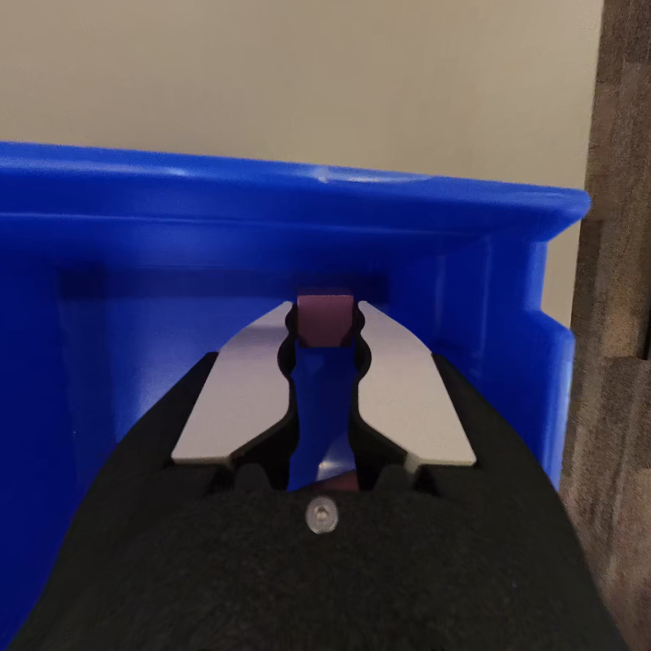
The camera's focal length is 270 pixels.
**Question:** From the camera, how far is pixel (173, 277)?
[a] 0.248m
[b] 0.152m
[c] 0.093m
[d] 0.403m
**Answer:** [b] 0.152m

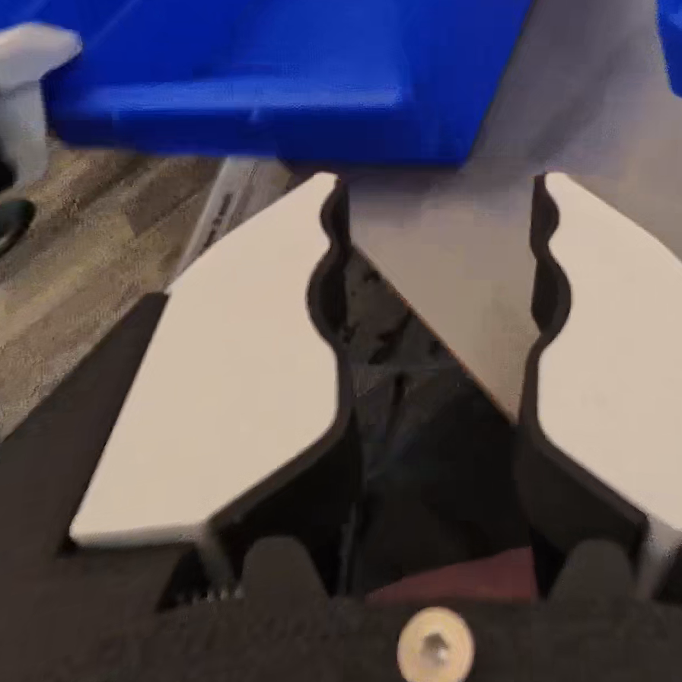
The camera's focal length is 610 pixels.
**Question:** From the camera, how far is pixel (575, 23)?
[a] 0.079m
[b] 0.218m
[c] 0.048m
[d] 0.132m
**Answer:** [b] 0.218m

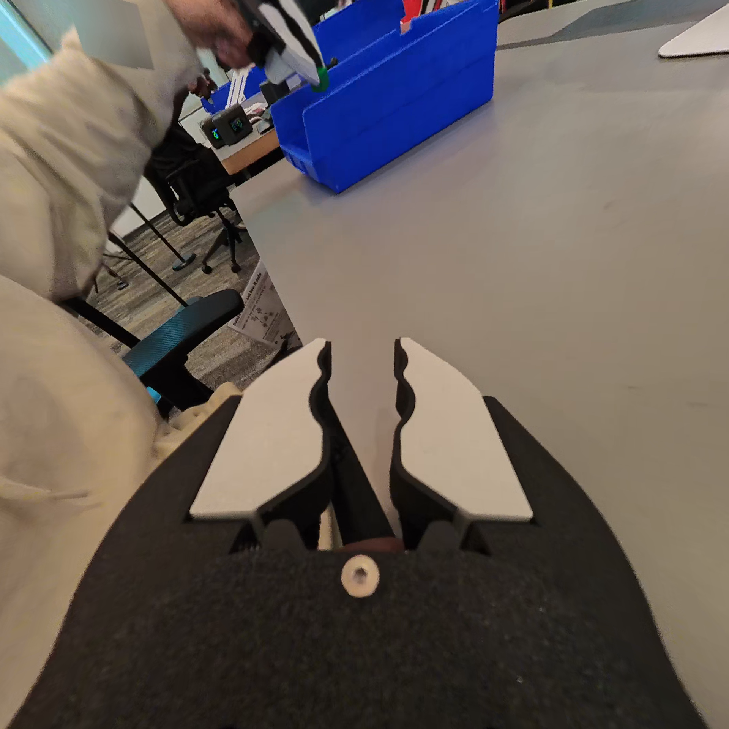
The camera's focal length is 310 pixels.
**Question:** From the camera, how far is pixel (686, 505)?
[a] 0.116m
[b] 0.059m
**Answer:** [a] 0.116m

